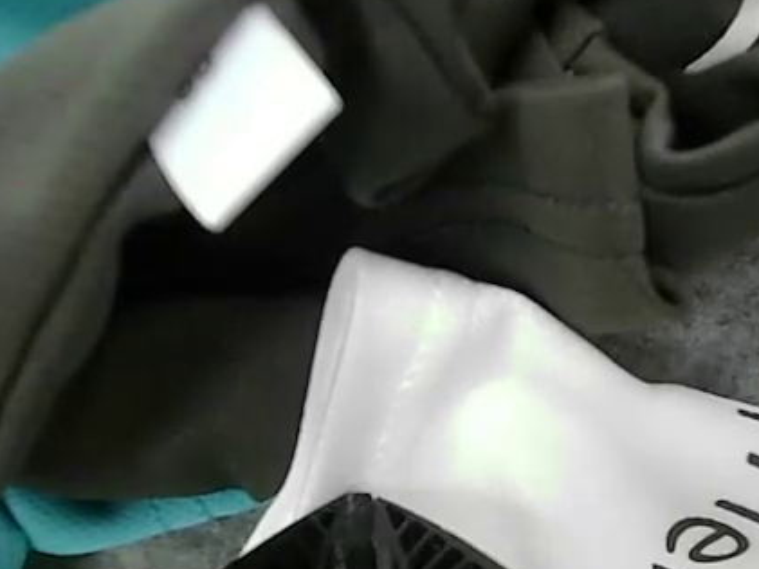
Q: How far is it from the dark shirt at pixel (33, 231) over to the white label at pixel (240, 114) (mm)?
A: Best guess: 20 mm.
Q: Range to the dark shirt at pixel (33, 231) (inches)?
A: 2.8 in.
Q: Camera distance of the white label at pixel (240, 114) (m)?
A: 0.070 m.
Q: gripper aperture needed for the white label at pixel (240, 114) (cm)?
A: Just about 1.1 cm.
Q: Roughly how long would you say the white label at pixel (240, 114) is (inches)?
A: It's 0.6 in long.
